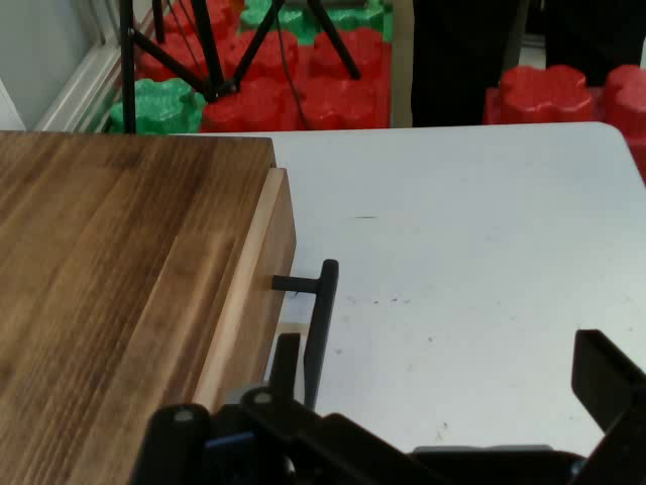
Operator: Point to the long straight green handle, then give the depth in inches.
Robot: No long straight green handle visible.
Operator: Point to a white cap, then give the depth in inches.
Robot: White cap not visible.
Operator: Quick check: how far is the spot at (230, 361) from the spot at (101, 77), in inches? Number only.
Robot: 25.9
